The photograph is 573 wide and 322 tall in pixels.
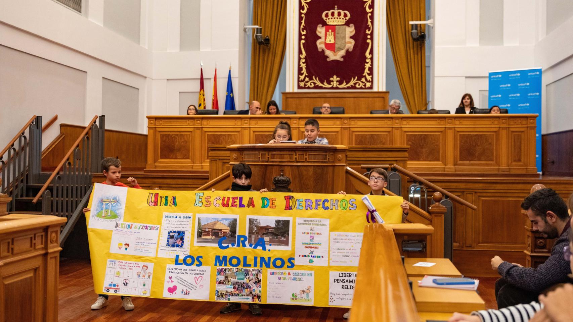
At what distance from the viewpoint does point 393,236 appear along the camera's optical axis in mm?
2486

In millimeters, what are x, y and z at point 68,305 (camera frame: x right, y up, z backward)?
(-2089, -1383, -4648)

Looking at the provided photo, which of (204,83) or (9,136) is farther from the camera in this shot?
(204,83)

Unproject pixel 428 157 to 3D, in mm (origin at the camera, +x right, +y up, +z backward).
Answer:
(2364, 59, -8094)

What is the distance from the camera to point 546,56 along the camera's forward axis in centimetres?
1049

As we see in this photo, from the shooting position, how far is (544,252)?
428 cm

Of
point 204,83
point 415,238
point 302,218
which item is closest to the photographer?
point 302,218

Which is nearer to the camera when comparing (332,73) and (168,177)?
(168,177)

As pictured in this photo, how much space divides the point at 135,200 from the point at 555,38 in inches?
372

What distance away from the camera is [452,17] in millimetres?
11555

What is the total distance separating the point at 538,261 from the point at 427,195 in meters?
2.45

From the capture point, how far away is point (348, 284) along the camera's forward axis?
3852 millimetres

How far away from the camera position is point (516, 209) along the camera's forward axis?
6770 mm

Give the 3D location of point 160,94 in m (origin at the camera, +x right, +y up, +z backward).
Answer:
(-3.27, 1.74, -12.56)

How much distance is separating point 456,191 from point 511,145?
63.1 inches

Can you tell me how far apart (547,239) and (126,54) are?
32.1ft

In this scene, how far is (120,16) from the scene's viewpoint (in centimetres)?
1113

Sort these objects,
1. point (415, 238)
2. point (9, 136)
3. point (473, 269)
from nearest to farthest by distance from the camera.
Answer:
point (415, 238)
point (473, 269)
point (9, 136)

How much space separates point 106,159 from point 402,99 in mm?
12698

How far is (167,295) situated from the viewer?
157 inches

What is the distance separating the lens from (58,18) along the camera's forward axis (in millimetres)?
9047

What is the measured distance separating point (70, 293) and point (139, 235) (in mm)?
1635
